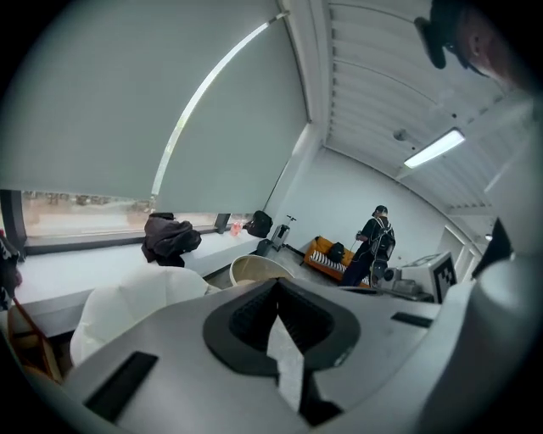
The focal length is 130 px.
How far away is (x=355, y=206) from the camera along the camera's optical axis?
104.90 inches

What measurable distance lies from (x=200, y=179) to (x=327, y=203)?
104.59 inches

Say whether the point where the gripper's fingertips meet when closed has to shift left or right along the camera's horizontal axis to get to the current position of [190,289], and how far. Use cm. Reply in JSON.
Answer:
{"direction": "left", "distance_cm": 46.3}

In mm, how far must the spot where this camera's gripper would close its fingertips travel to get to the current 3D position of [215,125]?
978

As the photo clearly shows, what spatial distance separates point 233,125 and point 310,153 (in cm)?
182.6

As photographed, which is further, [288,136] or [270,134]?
[288,136]

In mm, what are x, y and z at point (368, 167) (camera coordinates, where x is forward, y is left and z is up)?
(2542, -2244, 1188)

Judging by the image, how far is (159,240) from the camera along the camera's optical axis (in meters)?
0.609

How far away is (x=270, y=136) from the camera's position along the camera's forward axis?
1.304 meters

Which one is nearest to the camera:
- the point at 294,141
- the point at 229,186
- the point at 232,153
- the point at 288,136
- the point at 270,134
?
the point at 232,153

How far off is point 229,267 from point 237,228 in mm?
500

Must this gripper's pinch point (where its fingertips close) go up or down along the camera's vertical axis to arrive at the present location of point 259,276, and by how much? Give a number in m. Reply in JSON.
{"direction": "down", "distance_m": 0.570}

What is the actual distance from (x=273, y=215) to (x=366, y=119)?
2.319 m

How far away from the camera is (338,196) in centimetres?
275.5

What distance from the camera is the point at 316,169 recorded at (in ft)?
9.366

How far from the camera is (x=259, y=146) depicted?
4.033 feet

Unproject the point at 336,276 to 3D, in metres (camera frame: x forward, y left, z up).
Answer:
(2.261, -1.226, -1.184)

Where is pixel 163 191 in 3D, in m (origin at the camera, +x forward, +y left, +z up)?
(0.618, 0.663, 0.150)

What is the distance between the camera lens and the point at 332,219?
9.198 ft

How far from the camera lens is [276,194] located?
2194mm

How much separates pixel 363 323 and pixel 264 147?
5.024 ft

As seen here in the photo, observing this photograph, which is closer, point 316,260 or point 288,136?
point 288,136

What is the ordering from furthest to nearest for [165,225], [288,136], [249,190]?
[288,136]
[249,190]
[165,225]

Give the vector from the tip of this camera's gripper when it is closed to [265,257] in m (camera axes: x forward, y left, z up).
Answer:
(2.150, 0.175, -0.677)

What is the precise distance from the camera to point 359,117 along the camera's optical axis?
1.590m

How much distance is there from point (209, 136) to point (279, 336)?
1687mm
